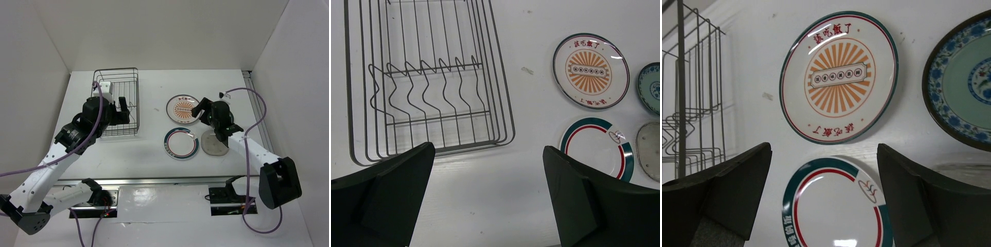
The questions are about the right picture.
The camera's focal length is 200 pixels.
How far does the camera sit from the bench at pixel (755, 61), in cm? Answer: around 42.0 cm
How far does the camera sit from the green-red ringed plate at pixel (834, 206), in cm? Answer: around 29.4 cm
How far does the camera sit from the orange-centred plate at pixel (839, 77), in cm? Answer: around 31.3 cm
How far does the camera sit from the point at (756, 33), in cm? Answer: around 42.8 cm
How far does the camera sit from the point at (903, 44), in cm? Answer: around 27.0 cm
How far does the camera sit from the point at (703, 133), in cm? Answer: around 49.1 cm
